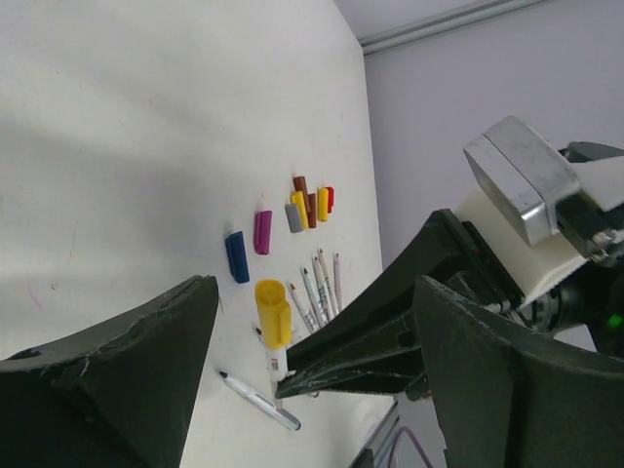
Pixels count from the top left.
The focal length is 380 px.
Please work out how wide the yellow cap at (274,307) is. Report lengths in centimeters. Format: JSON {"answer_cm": 1.2}
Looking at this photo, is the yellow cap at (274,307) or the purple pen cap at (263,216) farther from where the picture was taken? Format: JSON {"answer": "purple pen cap"}
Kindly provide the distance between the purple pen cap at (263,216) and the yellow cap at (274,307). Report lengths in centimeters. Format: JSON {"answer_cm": 21.2}
